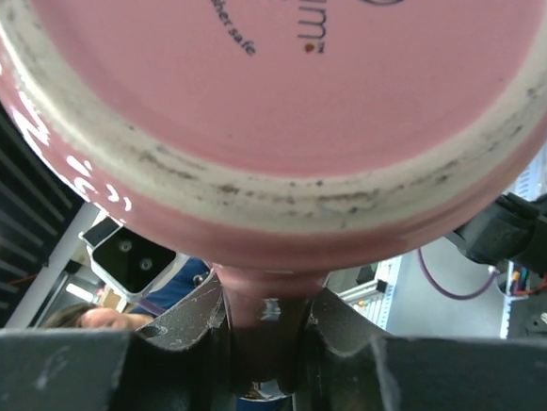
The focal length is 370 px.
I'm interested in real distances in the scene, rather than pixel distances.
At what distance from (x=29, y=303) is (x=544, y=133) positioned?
3.580m

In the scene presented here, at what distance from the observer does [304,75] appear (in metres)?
0.062

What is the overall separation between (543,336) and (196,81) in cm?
53.6

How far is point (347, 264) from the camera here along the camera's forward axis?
65mm

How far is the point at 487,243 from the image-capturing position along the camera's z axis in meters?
0.423

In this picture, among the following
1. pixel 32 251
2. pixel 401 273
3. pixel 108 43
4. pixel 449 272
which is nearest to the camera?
pixel 108 43

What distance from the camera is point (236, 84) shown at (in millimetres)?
62

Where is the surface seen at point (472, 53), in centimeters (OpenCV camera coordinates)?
(3.4, -2.6, 6.2)

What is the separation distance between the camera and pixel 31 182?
2.895 metres

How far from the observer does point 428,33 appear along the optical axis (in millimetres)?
62

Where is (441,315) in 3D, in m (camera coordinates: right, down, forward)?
(0.300, 0.196, 0.652)

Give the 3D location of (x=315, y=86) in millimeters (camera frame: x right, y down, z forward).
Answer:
(7, -20, 62)

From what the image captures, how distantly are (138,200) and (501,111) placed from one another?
62mm

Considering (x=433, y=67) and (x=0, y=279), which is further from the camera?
(x=0, y=279)

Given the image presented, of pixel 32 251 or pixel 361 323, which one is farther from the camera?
pixel 32 251

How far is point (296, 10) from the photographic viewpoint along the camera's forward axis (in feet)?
0.202

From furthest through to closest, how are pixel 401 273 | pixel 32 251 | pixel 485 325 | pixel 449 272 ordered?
pixel 32 251 → pixel 401 273 → pixel 449 272 → pixel 485 325

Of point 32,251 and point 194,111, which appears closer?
point 194,111

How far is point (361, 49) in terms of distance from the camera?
62 mm

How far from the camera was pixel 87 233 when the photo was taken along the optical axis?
250 mm

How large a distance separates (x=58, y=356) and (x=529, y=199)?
66.0 cm

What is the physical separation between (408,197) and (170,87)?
0.043 metres
